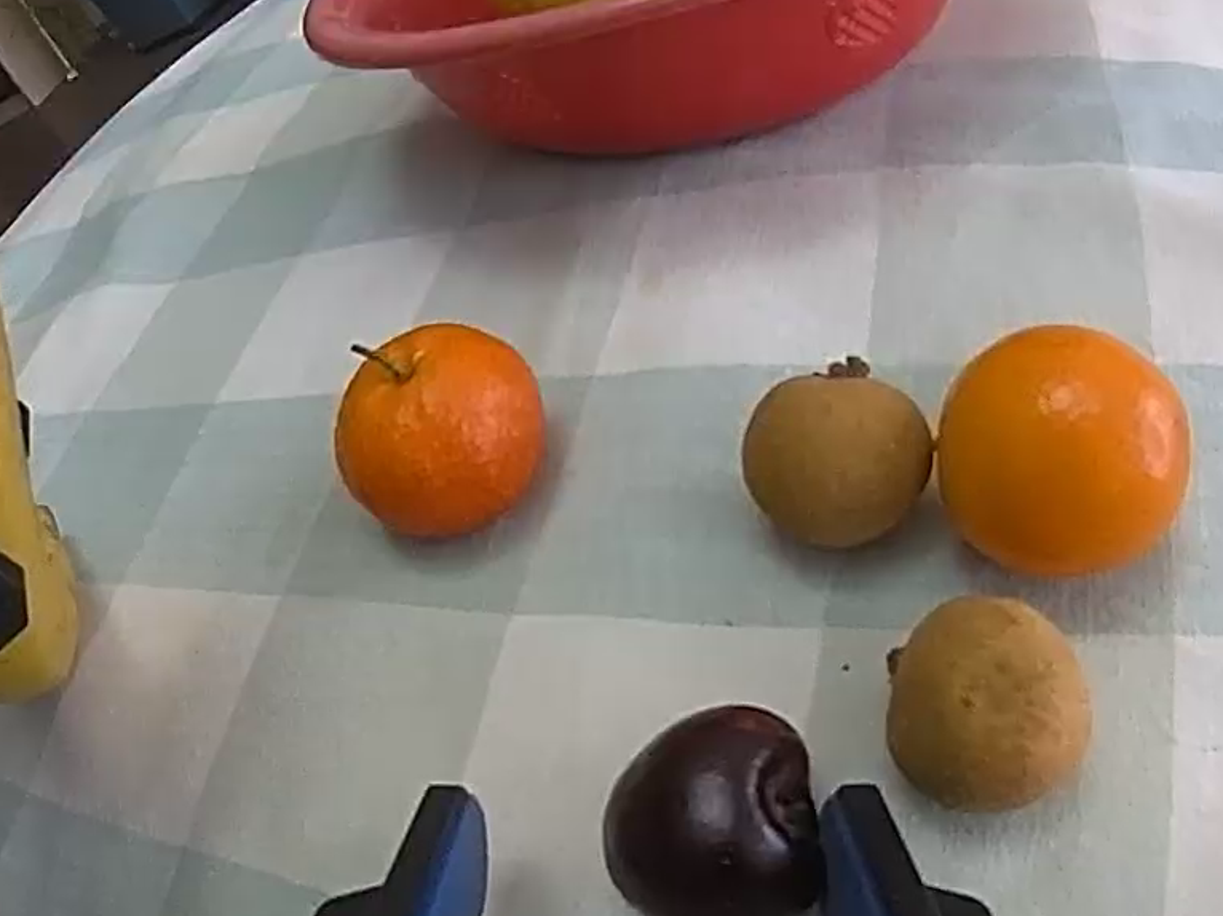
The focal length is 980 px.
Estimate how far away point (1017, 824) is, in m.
0.121
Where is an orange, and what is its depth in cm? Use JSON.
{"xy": [1065, 447], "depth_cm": 11.9}
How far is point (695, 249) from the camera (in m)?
0.202
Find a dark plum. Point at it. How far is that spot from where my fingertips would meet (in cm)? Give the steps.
Where the fingertips would meet: pixel (651, 833), depth ≈ 12.9 cm
Dark plum: pixel (717, 838), depth ≈ 11.0 cm
Ahead = object depth − fingertip depth = 11.0 − 12.9 = -1.9 cm
Right of the fingertips ≈ 0.8 cm
Down from the fingertips ≈ -0.5 cm
Distance = √(ahead² + right² + down²) = √((-1.9)² + 0.8² + (-0.5)²) = 2.1 cm
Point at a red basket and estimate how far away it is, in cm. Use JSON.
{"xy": [802, 48], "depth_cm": 18.3}
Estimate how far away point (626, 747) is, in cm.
14.6
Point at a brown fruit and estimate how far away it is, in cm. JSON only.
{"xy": [989, 702], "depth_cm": 10.9}
